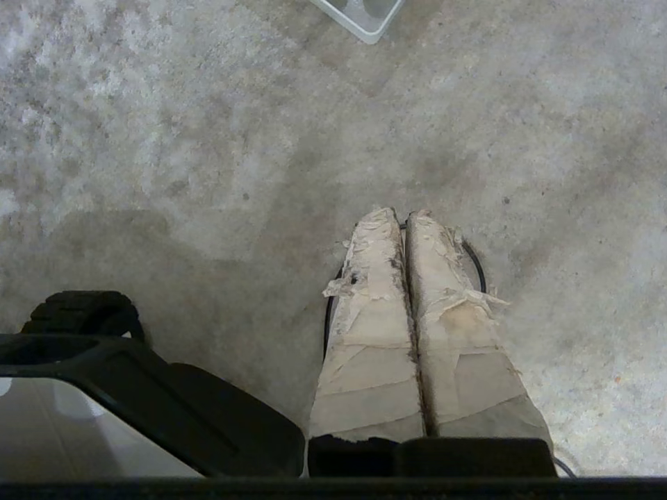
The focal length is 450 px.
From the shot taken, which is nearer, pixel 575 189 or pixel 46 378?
pixel 46 378

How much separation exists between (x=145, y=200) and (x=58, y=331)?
174 mm

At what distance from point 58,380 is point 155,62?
14.46 inches

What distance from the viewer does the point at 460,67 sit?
0.484 meters

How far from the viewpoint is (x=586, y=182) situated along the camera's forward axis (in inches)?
19.21

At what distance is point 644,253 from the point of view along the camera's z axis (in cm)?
49.5

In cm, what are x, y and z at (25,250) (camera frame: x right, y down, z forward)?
(-37.9, 0.1, 57.2)

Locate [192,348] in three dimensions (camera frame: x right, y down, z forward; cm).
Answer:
(-17.6, 12.4, 57.1)

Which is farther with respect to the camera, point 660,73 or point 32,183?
point 32,183

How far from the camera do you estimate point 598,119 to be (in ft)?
1.564

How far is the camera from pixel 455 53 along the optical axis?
482 millimetres

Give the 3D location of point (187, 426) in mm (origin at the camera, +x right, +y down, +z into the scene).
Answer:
(-112, 136, 350)

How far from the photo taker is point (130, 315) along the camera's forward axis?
1.775 ft

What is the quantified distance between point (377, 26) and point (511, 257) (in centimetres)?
29.8

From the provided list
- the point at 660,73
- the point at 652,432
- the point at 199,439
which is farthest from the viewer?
the point at 652,432

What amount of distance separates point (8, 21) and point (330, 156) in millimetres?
394

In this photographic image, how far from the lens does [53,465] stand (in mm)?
322

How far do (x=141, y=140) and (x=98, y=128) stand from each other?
0.172 ft

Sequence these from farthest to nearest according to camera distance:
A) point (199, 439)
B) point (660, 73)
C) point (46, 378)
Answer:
point (660, 73) > point (199, 439) > point (46, 378)

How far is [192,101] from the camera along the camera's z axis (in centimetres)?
52.1

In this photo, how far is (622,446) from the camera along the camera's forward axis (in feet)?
1.763

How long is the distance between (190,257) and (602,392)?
1.744 ft
